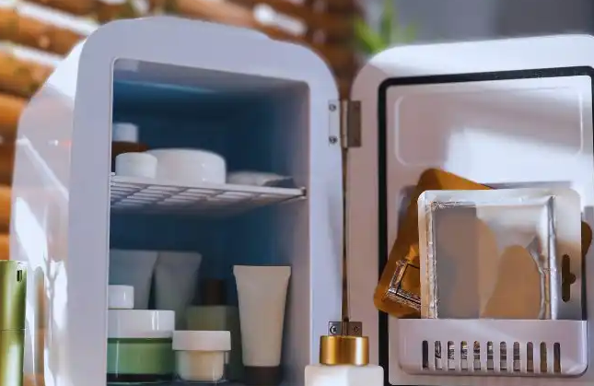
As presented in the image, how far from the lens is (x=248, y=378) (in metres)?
0.74

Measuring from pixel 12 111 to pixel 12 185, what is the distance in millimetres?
136

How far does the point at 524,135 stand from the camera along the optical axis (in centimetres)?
74

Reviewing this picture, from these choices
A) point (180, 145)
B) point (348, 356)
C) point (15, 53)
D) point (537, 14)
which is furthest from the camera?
point (537, 14)

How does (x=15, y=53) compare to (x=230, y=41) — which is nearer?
(x=230, y=41)

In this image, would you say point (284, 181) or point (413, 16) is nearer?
point (284, 181)

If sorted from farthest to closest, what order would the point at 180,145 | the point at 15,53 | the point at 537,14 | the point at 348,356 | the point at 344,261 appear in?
1. the point at 537,14
2. the point at 15,53
3. the point at 180,145
4. the point at 344,261
5. the point at 348,356

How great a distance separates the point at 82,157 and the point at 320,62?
24 centimetres

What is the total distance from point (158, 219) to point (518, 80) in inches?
15.4

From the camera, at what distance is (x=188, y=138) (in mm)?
915

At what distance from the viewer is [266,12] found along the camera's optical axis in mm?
1585

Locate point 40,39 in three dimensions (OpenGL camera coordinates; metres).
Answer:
(-0.34, 0.21, -1.12)

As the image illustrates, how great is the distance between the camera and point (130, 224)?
882mm

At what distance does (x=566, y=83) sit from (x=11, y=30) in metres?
0.69

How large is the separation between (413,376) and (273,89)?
0.94ft

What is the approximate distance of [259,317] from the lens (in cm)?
75

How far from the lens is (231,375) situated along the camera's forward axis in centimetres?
77

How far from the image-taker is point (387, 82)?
2.54 ft

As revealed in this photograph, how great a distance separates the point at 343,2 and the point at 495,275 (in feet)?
3.75

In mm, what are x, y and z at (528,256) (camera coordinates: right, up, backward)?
(186, -51, -688)

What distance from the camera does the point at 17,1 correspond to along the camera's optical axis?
1.09 m

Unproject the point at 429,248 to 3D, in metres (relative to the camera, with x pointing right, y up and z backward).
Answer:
(0.11, -0.05, -0.70)

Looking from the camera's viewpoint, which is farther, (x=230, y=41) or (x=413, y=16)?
(x=413, y=16)
